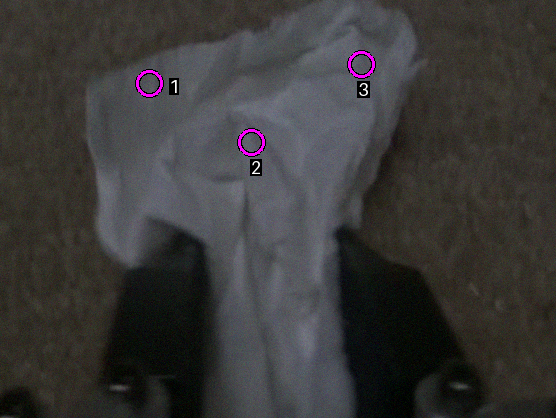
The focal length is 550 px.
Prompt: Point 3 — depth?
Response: It's roughly 0.122 meters from the lens.

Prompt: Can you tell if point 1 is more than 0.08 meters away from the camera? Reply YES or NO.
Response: YES

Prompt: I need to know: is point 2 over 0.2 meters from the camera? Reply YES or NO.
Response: NO

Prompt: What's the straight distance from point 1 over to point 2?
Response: Estimated: 0.025 meters.

